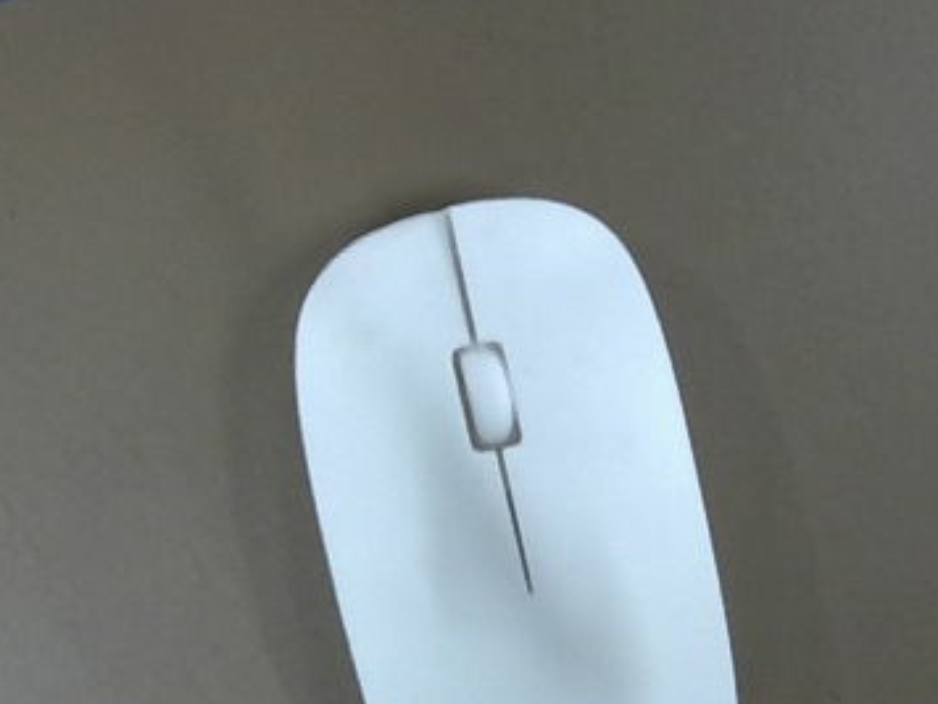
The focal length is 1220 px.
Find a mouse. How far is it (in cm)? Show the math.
Pixel: (504, 478)
Edges: (331, 575), (701, 493)
Size in pixels = √((701 - 331)² + (575 - 493)²) = 379 px
Actual size ≈ 5.7 cm
Depth = focal length × actual size / size in pixels = 1220 × 5.7 / 379 = 18.3 cm
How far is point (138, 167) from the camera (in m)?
0.192
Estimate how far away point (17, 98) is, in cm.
18.8
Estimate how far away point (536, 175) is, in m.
0.197
